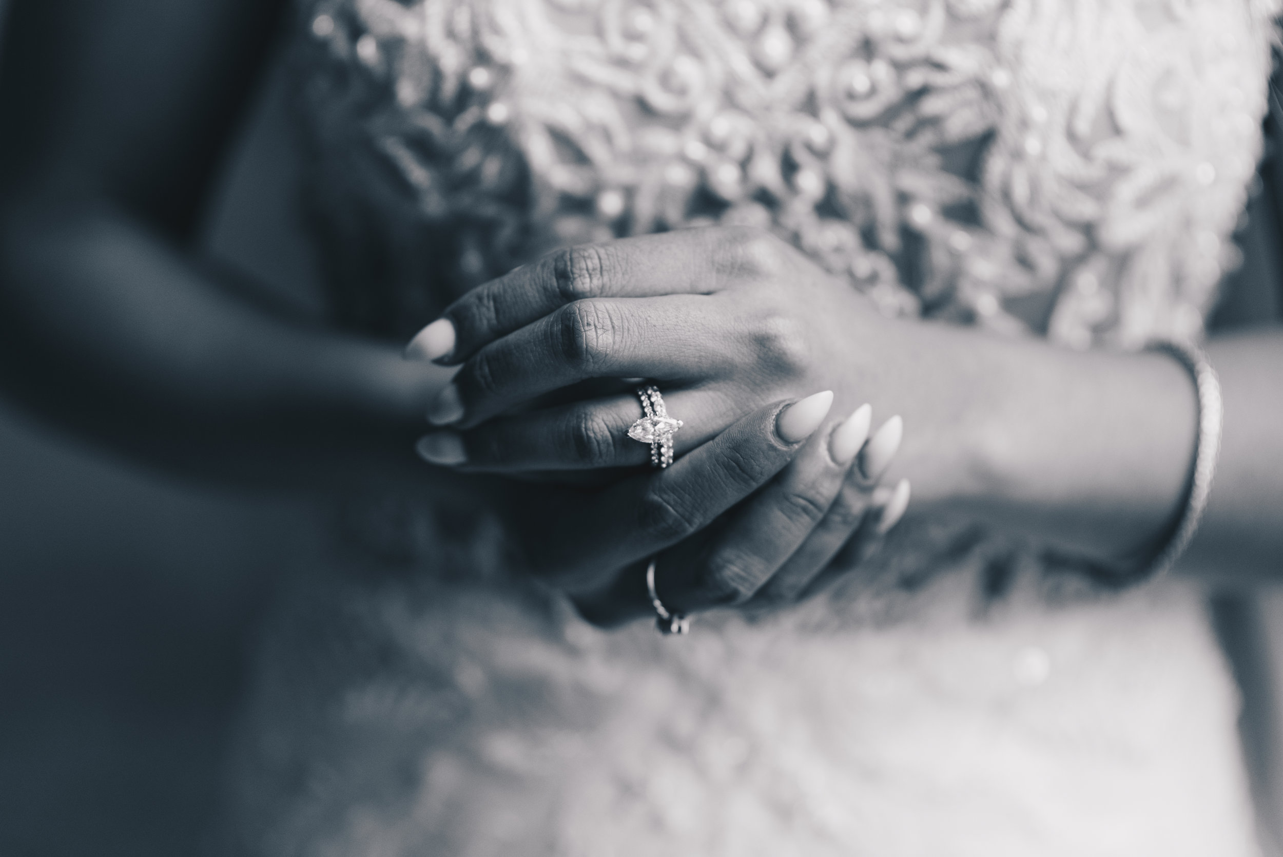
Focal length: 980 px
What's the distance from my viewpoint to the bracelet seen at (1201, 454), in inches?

10.2 in

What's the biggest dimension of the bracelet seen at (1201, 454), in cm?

6.0 cm

